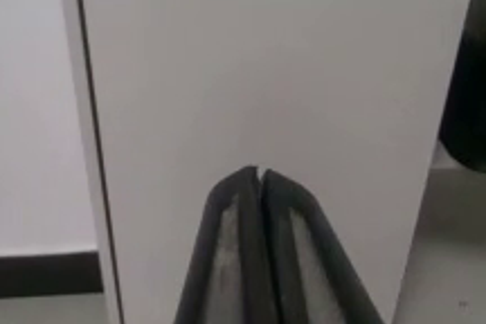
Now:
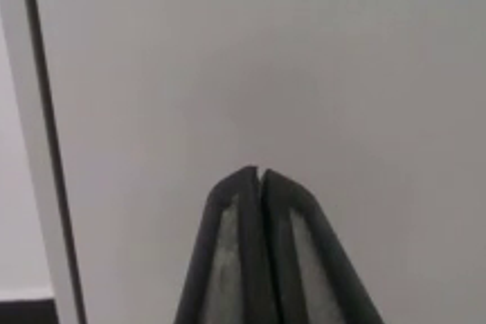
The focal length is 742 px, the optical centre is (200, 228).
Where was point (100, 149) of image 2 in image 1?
[133, 120]
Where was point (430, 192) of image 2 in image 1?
[327, 144]
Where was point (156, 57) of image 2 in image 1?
[165, 68]
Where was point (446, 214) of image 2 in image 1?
[338, 158]
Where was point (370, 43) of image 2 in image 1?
[282, 58]
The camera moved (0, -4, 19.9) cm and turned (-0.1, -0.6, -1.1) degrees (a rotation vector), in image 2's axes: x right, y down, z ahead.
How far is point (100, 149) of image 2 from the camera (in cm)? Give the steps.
Same point in image 1: (133, 120)
Lens distortion: small
Corrected for the turn = (133, 120) rotated by (0.1, 0.6, 1.1) degrees = (143, 118)
Parallax in x = 143 - 100 = 43 px
Pixels from centre = 143 - 200 = -57 px
Depth = (focal length × move right - pixels from centre × move ahead) / parallax = (742 × 0 - (-57) × 19.9) / 43 = (0 - (-1134.3)) / 43 = 1134.3 / 43 = 26.4 cm
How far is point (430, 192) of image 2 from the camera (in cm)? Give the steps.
Same point in image 1: (327, 144)
Lens distortion: small
Corrected for the turn = (327, 144) rotated by (0.1, 0.6, 1.1) degrees = (337, 145)
Parallax in x = 337 - 430 = -93 px
Pixels from centre = 337 - 200 = 137 px
Depth = (focal length × move right - pixels from centre × move ahead) / parallax = (742 × 0 - 137 × 19.9) / (-93) = (0 - 2726.3) / (-93) = -2726.3 / (-93) = 29.3 cm
